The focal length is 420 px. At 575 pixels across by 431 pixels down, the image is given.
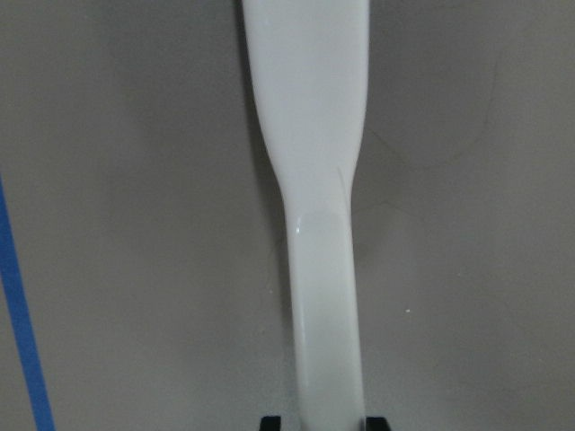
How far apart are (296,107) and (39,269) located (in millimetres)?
151

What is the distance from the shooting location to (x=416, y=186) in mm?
199

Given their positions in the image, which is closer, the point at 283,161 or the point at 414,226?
the point at 283,161

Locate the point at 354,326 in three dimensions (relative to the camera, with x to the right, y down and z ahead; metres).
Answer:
(0.026, 0.044, 0.163)

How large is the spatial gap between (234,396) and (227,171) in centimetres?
12.3

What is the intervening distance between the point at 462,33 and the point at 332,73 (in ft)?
0.228

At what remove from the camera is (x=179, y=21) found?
0.179 m

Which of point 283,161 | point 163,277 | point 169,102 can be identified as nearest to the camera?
point 283,161

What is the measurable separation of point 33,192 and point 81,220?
25 millimetres

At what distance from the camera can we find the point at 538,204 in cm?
20.3

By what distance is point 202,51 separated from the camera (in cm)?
18.2

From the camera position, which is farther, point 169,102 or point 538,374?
point 538,374

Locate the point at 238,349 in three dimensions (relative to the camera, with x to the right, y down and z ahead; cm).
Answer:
(-2.6, 7.1, 21.8)

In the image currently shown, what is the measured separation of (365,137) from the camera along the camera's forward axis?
0.193m

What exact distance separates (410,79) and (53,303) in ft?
0.672

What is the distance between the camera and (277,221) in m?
0.202

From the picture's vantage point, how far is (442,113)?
0.191 metres

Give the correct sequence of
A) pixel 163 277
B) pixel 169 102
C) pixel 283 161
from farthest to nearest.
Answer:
pixel 163 277 → pixel 169 102 → pixel 283 161

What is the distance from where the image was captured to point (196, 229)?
202 mm

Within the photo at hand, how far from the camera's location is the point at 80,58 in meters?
0.182

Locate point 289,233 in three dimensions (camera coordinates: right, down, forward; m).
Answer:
(0.000, 0.007, 0.165)

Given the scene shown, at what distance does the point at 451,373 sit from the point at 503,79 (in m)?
0.153
